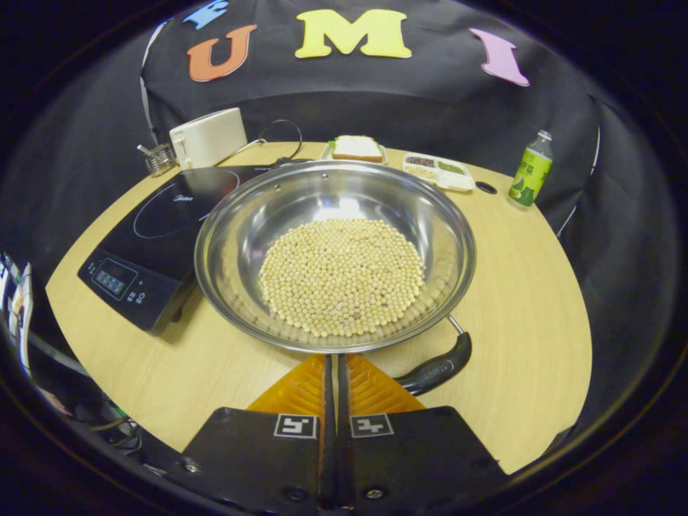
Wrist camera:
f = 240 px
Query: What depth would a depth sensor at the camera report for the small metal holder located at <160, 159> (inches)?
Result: 18.5
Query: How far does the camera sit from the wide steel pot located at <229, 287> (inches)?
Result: 7.5
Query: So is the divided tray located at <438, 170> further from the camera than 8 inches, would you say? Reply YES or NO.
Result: YES
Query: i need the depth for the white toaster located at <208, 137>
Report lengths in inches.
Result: 16.7
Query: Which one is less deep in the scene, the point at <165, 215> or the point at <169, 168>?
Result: point at <165, 215>
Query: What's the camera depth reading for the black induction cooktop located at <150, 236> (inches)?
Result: 9.2
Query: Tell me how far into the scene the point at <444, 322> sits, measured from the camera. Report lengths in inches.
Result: 8.7
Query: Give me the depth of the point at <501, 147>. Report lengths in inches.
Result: 21.7
